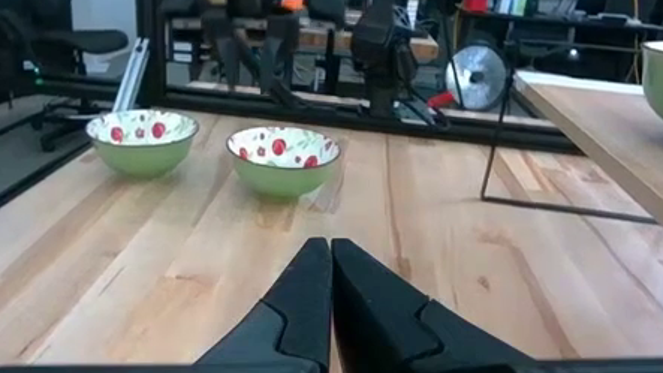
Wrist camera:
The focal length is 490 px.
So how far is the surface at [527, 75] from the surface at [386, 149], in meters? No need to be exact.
0.24 meters
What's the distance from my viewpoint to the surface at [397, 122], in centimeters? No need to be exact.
76 centimeters
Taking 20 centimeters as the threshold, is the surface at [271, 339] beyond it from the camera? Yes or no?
No
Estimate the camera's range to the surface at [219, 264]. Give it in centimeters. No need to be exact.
40 centimeters
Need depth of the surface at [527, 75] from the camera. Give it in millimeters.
497 millimeters
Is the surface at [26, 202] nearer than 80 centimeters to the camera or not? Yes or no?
Yes
